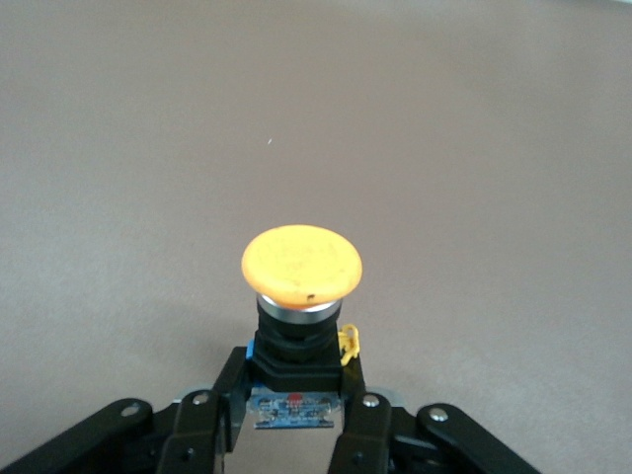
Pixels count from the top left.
What is the depth value of the button? Use centimetres.
=> 11.7 cm
6.6 cm of clearance, enough for the button? (yes/no)
=> yes
